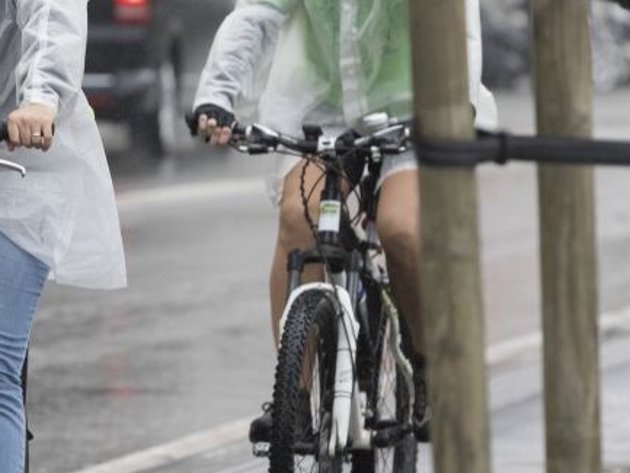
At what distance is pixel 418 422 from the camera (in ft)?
52.0

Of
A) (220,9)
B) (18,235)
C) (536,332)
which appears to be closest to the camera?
(18,235)

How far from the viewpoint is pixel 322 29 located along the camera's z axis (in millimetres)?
15416

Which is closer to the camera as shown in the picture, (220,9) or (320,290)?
(320,290)

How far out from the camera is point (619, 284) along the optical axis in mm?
30611

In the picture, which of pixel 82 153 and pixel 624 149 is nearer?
pixel 624 149

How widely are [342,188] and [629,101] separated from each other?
201 feet

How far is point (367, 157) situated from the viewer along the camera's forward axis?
1540 centimetres

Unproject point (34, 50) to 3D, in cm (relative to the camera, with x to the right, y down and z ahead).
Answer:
(-52, -35, 1231)

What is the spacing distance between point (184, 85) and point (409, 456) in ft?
104

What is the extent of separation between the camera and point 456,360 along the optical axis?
8.02 m

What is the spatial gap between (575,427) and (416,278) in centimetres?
720

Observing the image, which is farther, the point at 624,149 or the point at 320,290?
the point at 320,290

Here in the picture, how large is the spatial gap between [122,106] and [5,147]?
103 ft

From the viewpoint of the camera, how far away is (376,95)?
15.6 meters

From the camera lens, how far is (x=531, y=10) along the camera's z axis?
26.5 ft

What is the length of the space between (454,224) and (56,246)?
482 cm

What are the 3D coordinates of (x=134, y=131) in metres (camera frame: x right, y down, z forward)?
(-1.26, -0.73, 46.43)

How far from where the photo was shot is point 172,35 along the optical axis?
46.2 meters

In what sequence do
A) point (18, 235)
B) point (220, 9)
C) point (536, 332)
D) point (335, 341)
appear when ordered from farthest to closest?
point (220, 9) > point (536, 332) > point (335, 341) > point (18, 235)

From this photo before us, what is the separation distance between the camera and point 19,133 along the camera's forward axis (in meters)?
11.9

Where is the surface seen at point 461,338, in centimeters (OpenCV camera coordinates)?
(18, 12, 803)

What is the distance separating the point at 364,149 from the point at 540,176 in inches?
269
